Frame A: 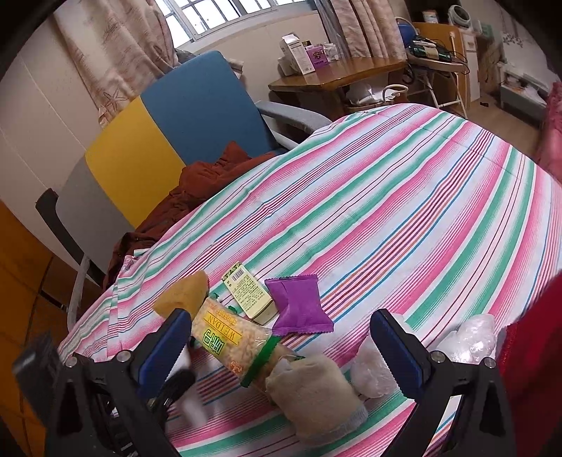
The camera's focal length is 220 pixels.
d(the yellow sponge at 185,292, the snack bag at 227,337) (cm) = 10
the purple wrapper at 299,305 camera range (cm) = 18
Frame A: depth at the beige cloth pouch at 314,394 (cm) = 12
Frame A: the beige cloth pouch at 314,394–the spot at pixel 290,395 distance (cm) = 2
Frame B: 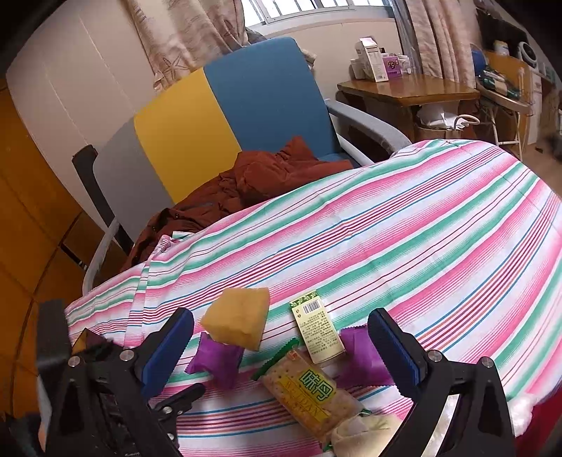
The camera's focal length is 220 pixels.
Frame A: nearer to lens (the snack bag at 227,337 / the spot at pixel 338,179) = snack bag at 227,337
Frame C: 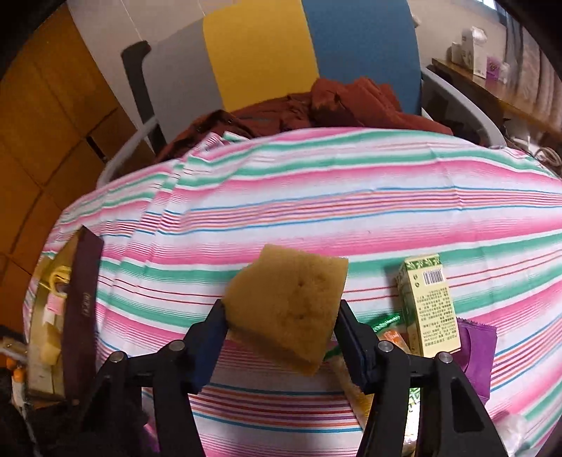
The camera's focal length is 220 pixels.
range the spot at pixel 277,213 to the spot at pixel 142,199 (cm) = 25
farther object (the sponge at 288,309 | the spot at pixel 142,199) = spot at pixel 142,199
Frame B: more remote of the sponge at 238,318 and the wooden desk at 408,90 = wooden desk
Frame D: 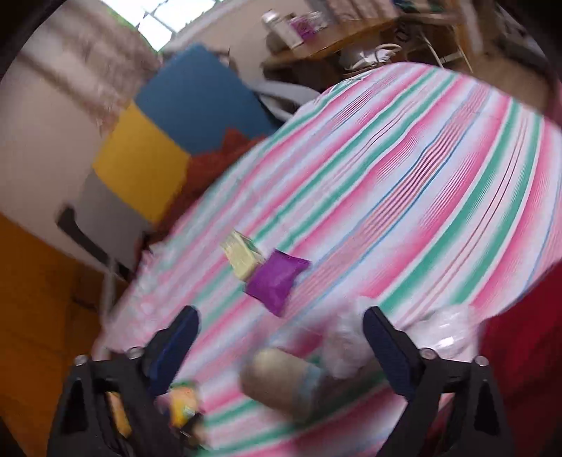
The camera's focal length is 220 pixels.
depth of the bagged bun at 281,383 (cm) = 15
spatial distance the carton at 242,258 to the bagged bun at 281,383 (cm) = 15
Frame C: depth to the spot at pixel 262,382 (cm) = 14
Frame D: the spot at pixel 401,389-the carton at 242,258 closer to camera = spot at pixel 401,389
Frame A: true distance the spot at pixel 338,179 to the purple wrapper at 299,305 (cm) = 20
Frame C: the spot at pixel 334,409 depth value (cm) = 11
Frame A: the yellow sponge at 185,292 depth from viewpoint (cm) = 24
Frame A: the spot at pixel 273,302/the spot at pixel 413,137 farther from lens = spot at pixel 413,137
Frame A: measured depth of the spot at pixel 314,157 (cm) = 35
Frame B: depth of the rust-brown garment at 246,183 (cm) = 41
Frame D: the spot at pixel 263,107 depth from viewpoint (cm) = 76
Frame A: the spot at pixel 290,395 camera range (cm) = 13
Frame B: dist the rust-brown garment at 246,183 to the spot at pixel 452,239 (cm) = 36
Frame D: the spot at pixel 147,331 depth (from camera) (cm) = 36
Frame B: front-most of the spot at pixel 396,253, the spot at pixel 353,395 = spot at pixel 353,395
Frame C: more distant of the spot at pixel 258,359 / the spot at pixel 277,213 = spot at pixel 277,213
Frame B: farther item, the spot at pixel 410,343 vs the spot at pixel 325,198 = spot at pixel 325,198
